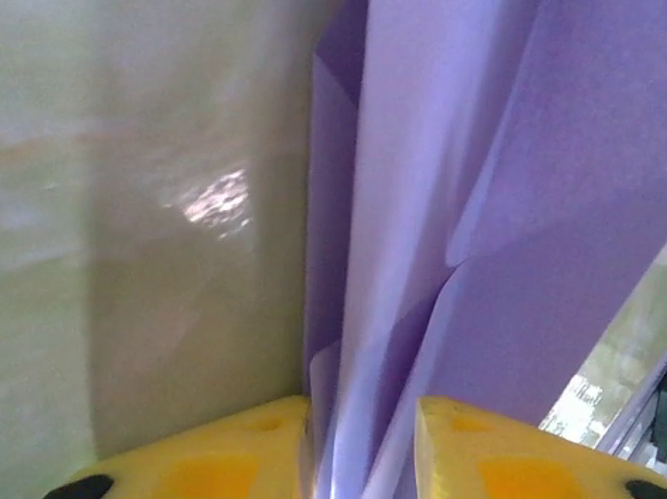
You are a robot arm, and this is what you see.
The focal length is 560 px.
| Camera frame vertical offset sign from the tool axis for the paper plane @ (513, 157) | up |
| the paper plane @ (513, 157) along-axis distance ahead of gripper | 3.1 cm |
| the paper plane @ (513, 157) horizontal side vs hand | right |
